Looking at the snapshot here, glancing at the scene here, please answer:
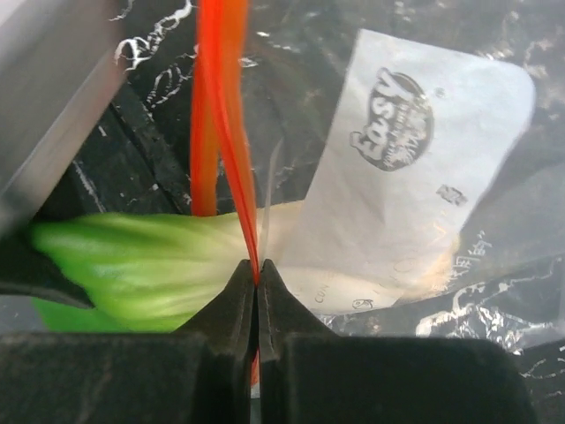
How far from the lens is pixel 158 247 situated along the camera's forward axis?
14.6cm

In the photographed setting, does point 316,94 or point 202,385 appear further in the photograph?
point 316,94

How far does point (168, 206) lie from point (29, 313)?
20.9 cm

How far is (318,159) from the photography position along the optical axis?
0.309m

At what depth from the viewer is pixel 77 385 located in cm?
3.0

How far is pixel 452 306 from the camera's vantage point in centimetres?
31.7

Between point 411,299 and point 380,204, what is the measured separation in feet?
0.278

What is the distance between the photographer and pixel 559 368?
0.307 m

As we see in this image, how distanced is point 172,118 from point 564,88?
30.5 cm

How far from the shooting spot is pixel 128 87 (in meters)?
0.350

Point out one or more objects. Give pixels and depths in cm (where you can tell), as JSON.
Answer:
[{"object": "red-orange zipper", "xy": [226, 132]}, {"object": "zip-top bag", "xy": [433, 177], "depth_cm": 29.5}]

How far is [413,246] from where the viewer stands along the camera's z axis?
0.972 ft

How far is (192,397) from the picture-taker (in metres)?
0.034

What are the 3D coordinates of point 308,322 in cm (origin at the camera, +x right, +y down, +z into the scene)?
(0.6, 2.5, 8.6)

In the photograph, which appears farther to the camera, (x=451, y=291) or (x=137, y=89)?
(x=137, y=89)

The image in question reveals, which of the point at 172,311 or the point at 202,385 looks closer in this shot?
the point at 202,385

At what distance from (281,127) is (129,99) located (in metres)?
0.152

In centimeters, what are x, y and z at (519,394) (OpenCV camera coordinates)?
(2.0, 1.5, 3.3)
